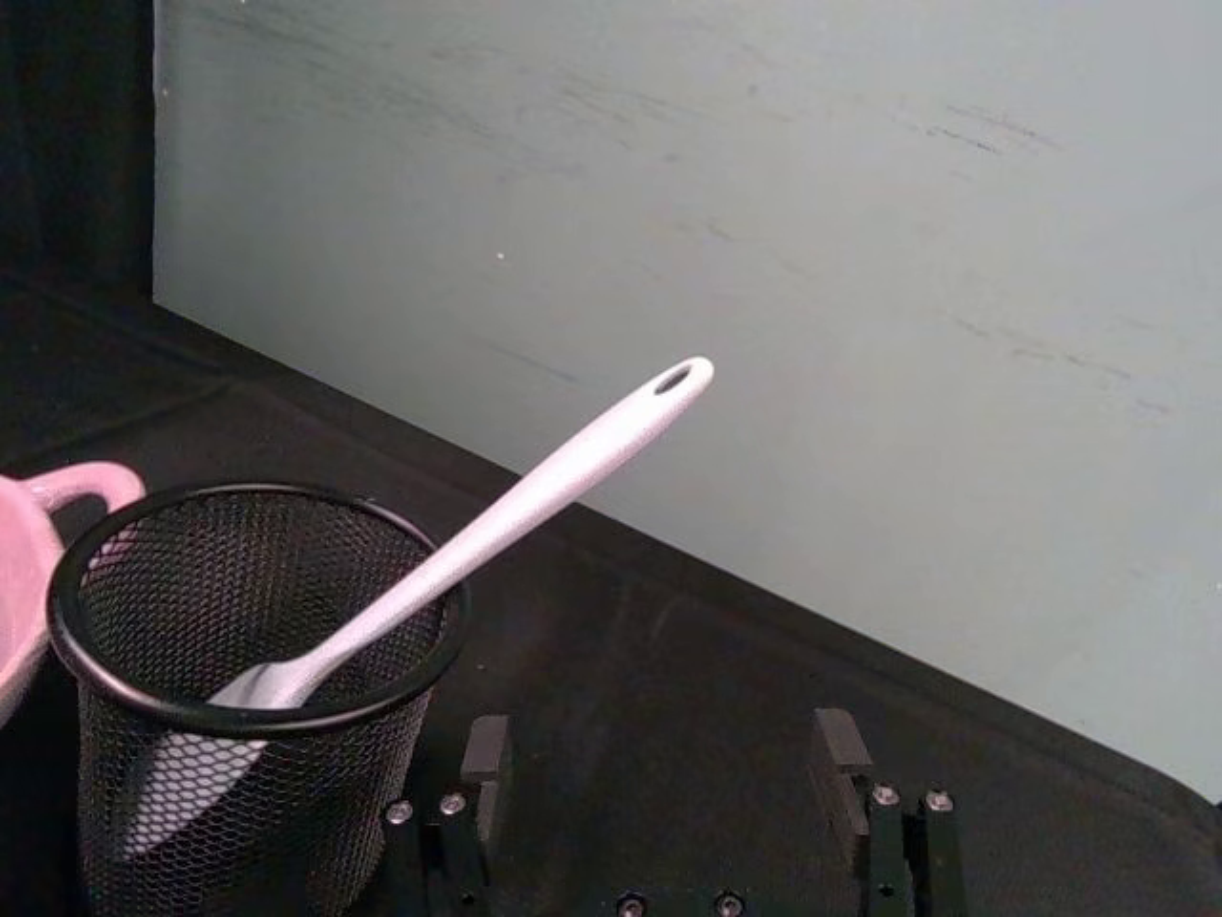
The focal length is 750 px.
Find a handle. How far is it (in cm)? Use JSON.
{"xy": [524, 505], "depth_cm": 16.0}
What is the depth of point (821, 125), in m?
0.609
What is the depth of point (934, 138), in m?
0.589
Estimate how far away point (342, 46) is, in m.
0.707
